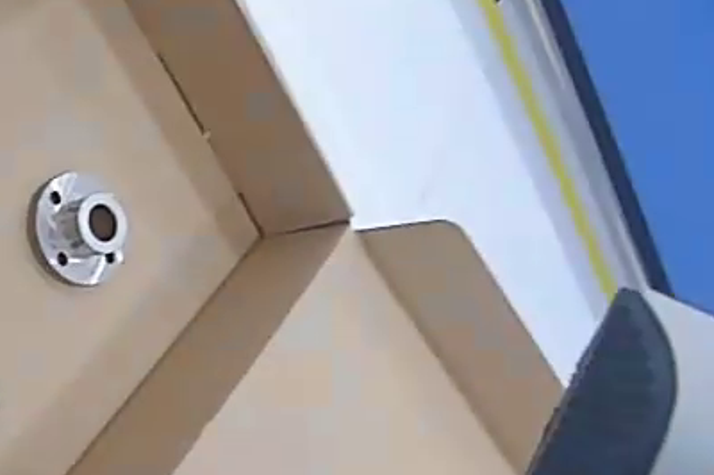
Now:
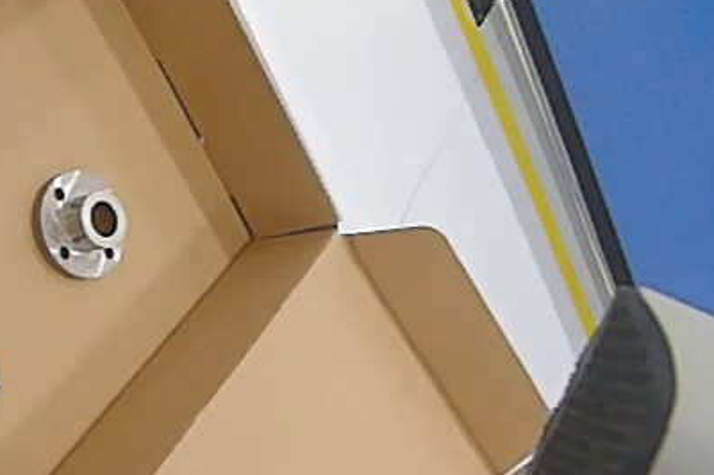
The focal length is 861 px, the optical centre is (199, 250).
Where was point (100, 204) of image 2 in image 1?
[98, 207]
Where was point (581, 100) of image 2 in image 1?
[602, 76]
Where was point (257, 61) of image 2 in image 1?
[260, 52]
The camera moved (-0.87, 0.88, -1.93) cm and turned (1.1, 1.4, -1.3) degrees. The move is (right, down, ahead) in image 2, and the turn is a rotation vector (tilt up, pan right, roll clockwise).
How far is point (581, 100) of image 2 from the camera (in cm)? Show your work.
Same point in image 1: (602, 76)
Lens distortion: too large to triangulate
Estimated depth ≈ 207.7 cm
